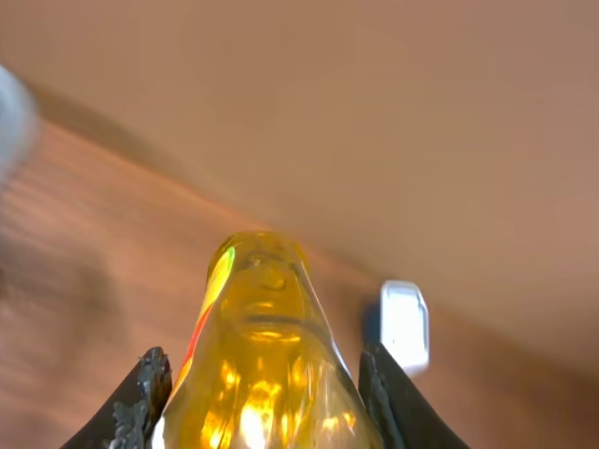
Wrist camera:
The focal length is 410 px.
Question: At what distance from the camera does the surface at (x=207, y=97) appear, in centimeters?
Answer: Approximately 52.9 centimeters.

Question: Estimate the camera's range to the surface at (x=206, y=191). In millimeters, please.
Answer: The depth is 672 millimeters.

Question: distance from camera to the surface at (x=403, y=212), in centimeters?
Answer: Around 61.8 centimeters.

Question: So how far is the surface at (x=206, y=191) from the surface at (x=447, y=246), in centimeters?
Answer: Approximately 40.0 centimeters.

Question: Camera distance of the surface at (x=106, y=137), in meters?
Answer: Around 0.623 meters.

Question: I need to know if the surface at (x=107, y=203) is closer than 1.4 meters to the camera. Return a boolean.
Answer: True

